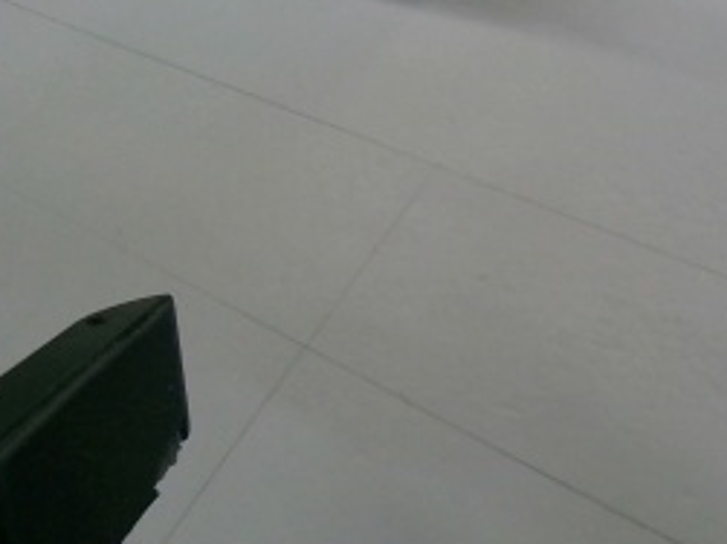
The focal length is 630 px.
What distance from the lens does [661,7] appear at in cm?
28.8

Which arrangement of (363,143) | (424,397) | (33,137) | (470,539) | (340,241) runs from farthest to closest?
(33,137) > (363,143) > (340,241) > (424,397) > (470,539)

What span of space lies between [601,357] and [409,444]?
7.0 centimetres

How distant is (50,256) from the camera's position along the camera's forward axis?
0.265 meters

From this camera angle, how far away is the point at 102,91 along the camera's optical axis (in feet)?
1.037

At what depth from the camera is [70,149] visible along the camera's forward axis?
29.8 cm

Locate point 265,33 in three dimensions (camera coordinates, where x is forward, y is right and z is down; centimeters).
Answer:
(32.1, -4.8, -11.8)

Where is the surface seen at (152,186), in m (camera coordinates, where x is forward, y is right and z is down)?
(0.277, -0.088, -0.036)

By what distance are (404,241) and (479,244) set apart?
29 millimetres

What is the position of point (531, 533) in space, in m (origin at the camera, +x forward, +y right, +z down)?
(0.178, 0.049, 0.077)

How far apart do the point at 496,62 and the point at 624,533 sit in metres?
0.206

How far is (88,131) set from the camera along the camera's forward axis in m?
0.302

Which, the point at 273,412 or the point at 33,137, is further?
the point at 33,137

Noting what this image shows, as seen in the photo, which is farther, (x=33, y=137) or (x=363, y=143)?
(x=33, y=137)

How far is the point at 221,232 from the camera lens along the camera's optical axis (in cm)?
25.7

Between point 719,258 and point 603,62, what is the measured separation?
110 mm

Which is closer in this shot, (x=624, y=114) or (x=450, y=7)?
(x=624, y=114)

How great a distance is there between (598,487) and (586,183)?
118 millimetres

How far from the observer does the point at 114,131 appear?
0.983ft

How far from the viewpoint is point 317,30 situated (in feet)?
1.039

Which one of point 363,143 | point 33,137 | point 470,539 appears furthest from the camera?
point 33,137

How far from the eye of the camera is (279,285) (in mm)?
240

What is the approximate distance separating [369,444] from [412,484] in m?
0.019
